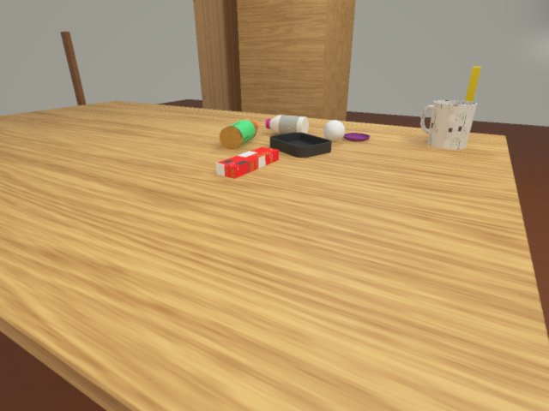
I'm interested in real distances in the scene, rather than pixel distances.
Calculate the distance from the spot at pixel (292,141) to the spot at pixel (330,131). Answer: 10.2 cm
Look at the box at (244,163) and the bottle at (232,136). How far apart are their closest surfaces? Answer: 7.7 cm
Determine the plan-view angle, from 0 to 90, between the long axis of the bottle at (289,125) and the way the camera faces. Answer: 63 deg
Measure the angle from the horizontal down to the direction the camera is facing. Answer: 24 deg
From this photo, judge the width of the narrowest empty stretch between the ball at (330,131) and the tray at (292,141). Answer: 4.1 cm
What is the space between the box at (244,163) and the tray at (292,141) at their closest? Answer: 4.6 cm
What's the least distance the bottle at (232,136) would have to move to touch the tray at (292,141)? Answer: 5.6 cm
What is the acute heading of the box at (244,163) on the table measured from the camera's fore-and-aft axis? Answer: 35 deg
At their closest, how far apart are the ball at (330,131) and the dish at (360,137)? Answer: 0.9 cm
